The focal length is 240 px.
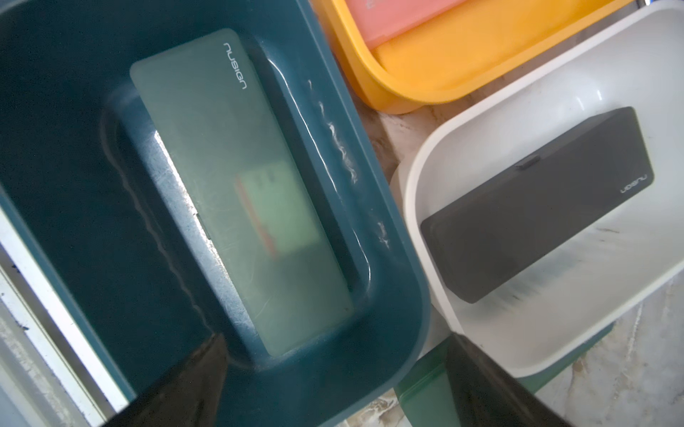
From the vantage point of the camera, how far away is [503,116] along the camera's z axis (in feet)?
0.68

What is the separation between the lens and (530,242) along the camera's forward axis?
0.629 ft

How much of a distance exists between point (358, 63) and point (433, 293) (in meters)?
0.13

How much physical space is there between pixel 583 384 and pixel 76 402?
45.7 centimetres

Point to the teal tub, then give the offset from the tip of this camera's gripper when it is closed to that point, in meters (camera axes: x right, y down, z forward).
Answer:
[370,369], offset (0.021, 0.044, 0.059)

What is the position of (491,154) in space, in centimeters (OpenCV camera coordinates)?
(13.4, -4.7, 20.9)

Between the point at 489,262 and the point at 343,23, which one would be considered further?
the point at 489,262

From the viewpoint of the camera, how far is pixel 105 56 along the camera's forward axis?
0.14 metres

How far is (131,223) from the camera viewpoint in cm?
16.2

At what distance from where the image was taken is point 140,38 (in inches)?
5.45

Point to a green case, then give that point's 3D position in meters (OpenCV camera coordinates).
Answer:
[240, 184], at (-0.063, -0.017, 0.157)

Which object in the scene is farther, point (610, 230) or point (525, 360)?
point (610, 230)

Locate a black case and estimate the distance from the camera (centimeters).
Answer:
(537, 203), 19.0 centimeters

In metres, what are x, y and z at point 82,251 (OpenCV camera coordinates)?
(-0.134, 0.019, 0.126)

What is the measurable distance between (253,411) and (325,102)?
19.4cm

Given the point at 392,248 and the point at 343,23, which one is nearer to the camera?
the point at 343,23

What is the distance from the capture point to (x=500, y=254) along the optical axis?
189 mm

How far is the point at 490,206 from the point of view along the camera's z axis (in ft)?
0.60

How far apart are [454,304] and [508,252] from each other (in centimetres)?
5.7

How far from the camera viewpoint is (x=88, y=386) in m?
0.18
